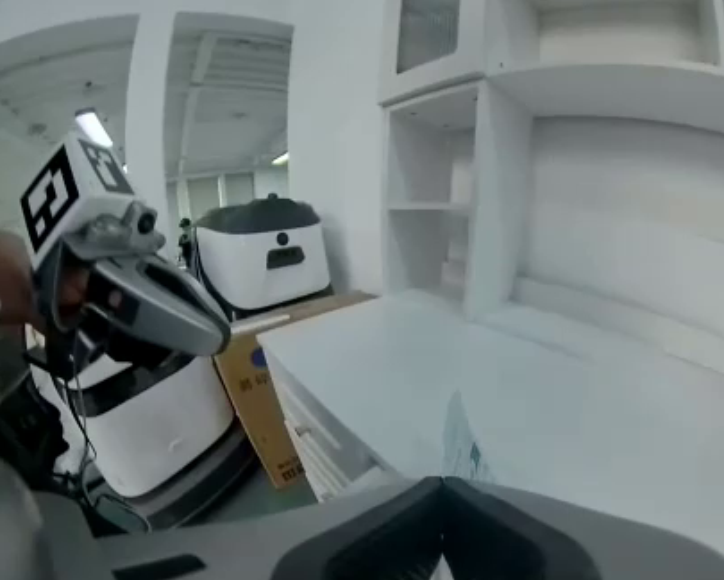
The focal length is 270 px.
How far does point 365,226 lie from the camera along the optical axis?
4.076 ft

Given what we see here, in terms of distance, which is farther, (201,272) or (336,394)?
(201,272)

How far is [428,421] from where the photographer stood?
0.298m

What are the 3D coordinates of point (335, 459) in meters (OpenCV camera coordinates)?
(-0.061, 0.290, 0.427)

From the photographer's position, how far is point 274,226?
1138 mm

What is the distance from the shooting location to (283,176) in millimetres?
5998

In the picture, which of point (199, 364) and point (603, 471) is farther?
point (199, 364)

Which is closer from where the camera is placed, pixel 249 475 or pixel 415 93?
pixel 415 93

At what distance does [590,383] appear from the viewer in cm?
30.2

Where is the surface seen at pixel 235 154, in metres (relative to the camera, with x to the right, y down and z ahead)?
(-2.757, -2.860, 5.692)

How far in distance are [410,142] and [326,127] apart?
885 mm

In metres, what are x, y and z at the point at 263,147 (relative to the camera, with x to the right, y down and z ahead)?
(-1.959, -2.720, 5.197)

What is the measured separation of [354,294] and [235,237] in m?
0.528

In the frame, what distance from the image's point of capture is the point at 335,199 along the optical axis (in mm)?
1420

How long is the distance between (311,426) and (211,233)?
0.939m

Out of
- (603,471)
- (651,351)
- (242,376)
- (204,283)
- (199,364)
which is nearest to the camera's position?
(603,471)

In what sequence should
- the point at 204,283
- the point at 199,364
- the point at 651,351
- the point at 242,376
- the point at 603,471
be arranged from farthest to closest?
the point at 204,283 → the point at 199,364 → the point at 242,376 → the point at 651,351 → the point at 603,471

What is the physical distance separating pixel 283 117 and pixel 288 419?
183.68 inches

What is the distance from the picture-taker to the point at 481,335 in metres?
0.500

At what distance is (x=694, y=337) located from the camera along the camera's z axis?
0.284 metres

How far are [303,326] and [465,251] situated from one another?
0.534 meters

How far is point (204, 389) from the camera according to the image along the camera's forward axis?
993 mm

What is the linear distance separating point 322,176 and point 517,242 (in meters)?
1.165
